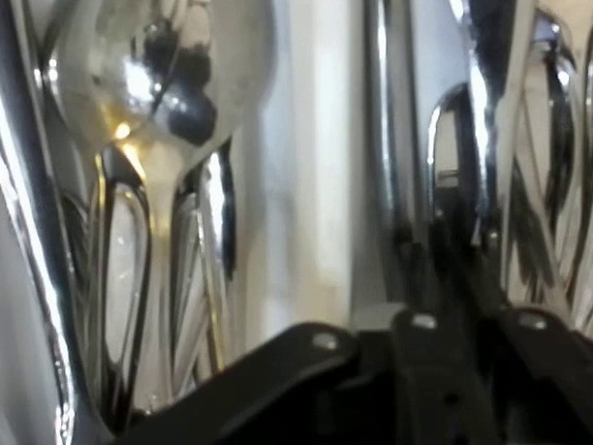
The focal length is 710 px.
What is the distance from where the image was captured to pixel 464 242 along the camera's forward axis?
6.58 inches

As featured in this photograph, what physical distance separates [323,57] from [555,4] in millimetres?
67

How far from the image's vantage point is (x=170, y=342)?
0.188 meters

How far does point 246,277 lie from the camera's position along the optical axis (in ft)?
0.615

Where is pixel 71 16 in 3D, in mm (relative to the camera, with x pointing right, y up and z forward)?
(-50, 46, 161)

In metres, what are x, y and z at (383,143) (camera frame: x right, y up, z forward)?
(0.021, 0.019, 0.171)

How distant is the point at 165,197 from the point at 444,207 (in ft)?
0.226

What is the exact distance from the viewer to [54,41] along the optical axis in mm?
162

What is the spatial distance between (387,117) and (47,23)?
0.267 ft

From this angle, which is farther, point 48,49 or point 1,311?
point 1,311

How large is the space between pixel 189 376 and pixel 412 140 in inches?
3.40

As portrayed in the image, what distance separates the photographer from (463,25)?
16.4 centimetres

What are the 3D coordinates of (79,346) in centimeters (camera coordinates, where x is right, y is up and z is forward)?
(-5.6, -3.2, 18.5)

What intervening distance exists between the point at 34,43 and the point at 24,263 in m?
0.054

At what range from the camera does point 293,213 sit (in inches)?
7.11

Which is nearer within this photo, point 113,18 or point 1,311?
point 113,18

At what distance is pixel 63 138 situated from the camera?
17.0 cm

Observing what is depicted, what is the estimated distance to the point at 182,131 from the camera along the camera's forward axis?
0.546 ft

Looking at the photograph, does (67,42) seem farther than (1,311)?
No

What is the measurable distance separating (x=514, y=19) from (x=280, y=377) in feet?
0.332

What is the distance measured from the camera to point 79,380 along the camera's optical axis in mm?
186
